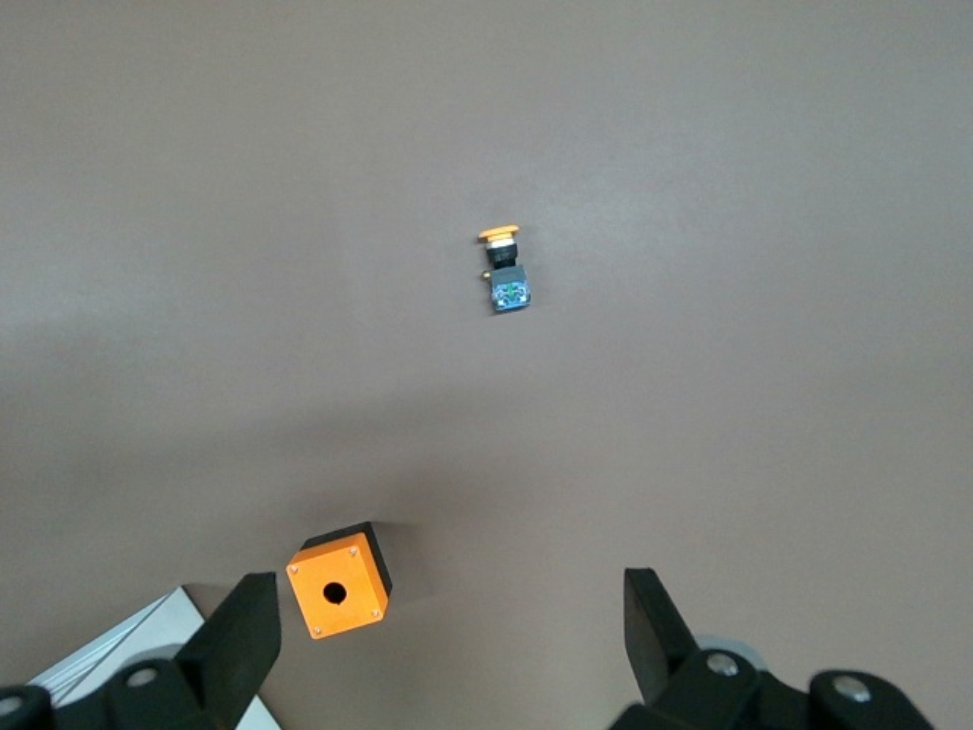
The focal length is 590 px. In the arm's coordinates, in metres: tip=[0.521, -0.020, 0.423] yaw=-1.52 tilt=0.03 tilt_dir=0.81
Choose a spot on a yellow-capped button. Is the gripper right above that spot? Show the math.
Yellow-capped button: pixel (505, 272)
Going straight down, the gripper lands at: (484, 386)
Error right in the picture ≈ 0.023 m
Error up in the picture ≈ 0.110 m
Picture right, in the arm's axes = (cos(yaw), sin(yaw)) = (cos(-1.52), sin(-1.52)) = (0.051, -0.999)
Picture up, in the arm's axes = (-sin(yaw), cos(yaw)) = (0.999, 0.051)
Move = error right × picture right + error up × picture up = 0.023 × (0.051, -0.999) + 0.110 × (0.999, 0.051) = (0.111, -0.017) m
New position = tip + move = (0.521, -0.020) + (0.111, -0.017) = (0.632, -0.037) m
Length of the move = √(0.111² + (-0.017)²) = 0.112 m
Lined up (within 0.02 m)? 0.112 ≥ 0.02, so no
